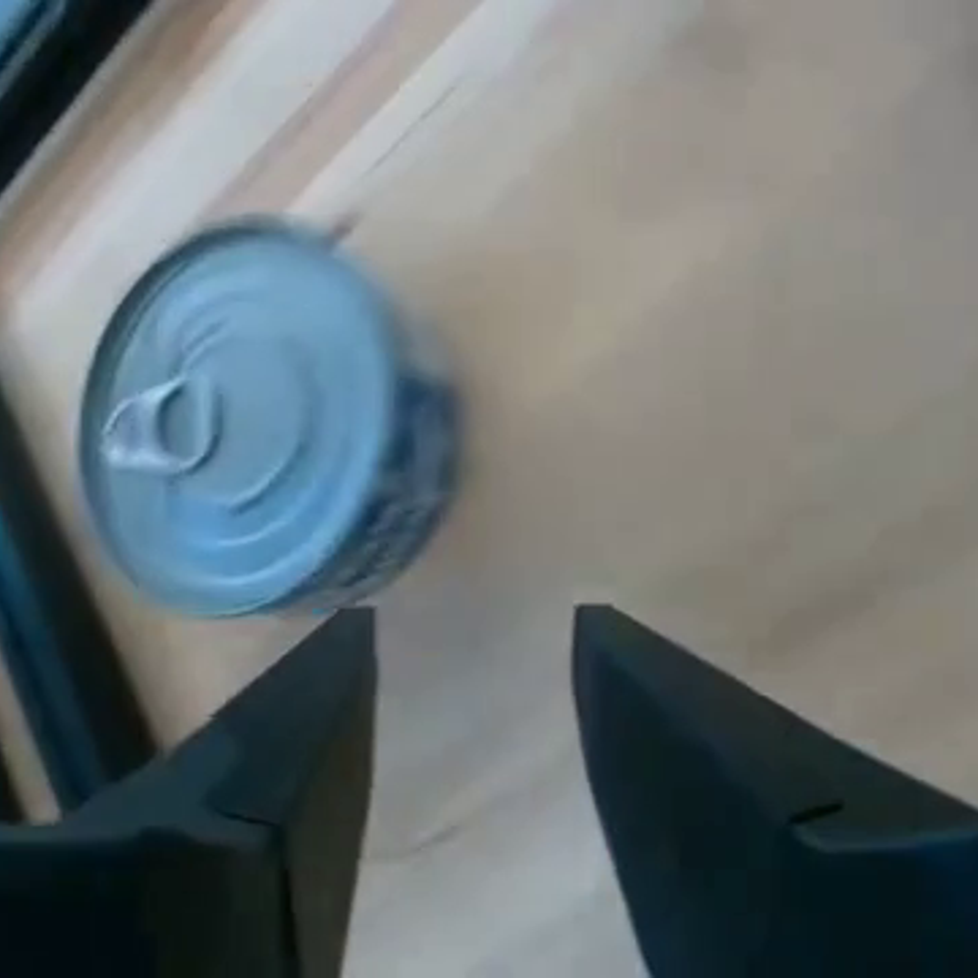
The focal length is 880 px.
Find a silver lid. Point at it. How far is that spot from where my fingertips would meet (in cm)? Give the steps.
Where the fingertips would meet: pixel (486, 651), depth ≈ 11.0 cm
Silver lid: pixel (240, 417), depth ≈ 18.3 cm
Forward = object depth − fingertip depth = 18.3 − 11.0 = 7.3 cm
Right of the fingertips ≈ -4.4 cm
Down from the fingertips ≈ -3.6 cm
Straight-line distance = √(forward² + right² + down²) = √(7.3² + (-4.4)² + (-3.6)²) = 9.3 cm
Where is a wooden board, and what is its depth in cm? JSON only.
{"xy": [824, 254], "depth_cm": 16.2}
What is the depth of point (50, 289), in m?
0.27
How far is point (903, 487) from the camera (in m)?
0.15
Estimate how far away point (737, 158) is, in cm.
17.2
